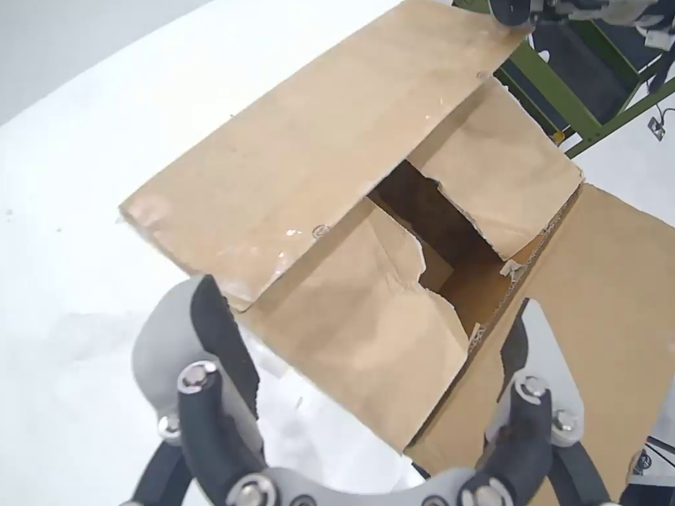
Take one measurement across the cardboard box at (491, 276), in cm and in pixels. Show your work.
Actual span ~ 36.1 cm
Edges: (278, 85), (652, 422)
Apparent span = sqrt((652 - 278)**2 + (422 - 85)**2) = 503 px
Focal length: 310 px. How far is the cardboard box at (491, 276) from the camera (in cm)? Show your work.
Depth = focal length * actual span / apparent span = 310 * 36.1 / 503 = 22.2 cm
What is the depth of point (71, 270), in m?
0.302
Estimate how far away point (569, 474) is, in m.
0.073
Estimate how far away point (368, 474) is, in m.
0.351
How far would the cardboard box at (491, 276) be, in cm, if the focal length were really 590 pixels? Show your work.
Depth = focal length * actual span / apparent span = 590 * 36.1 / 503 = 42.3 cm
